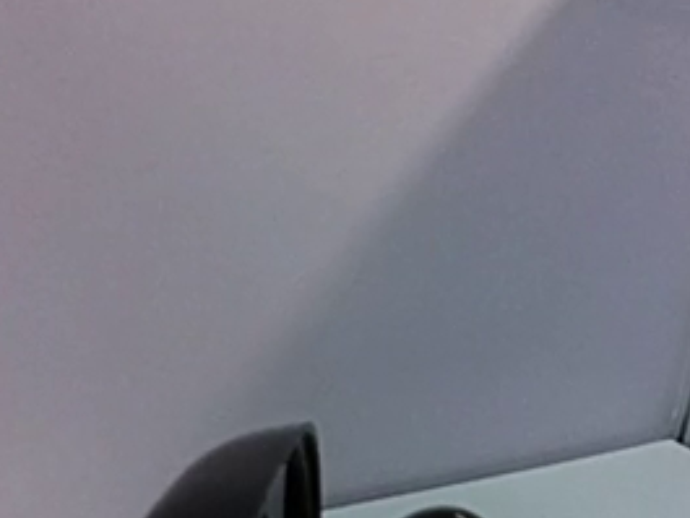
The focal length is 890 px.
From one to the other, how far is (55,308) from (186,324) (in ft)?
0.337

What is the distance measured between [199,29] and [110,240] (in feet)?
0.520

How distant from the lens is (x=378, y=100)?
2.283 ft

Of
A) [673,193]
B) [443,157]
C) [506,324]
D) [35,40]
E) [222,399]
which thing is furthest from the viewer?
[673,193]

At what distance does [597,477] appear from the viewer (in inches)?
34.68

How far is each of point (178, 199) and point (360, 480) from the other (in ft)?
1.051

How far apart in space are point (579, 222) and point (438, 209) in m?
0.176

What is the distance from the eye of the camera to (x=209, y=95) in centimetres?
62.2

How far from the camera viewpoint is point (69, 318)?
1.997 feet

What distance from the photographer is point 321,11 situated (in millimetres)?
649

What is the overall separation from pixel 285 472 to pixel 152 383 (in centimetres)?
58.9

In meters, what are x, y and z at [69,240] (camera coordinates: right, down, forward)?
(-0.190, -0.016, 0.595)

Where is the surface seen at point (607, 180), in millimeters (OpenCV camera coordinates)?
(259, -81, 856)

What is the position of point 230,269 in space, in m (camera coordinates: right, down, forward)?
(-0.086, 0.007, 0.667)

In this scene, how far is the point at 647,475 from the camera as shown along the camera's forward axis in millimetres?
895

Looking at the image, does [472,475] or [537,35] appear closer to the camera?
[537,35]

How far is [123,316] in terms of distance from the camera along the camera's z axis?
0.629 meters

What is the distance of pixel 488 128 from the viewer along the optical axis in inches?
29.92

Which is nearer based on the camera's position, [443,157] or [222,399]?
[222,399]

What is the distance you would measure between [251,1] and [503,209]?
1.003ft

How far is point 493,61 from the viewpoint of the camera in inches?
29.21

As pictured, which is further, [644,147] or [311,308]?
[644,147]

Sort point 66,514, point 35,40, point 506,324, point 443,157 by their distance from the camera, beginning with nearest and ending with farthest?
point 35,40, point 66,514, point 443,157, point 506,324
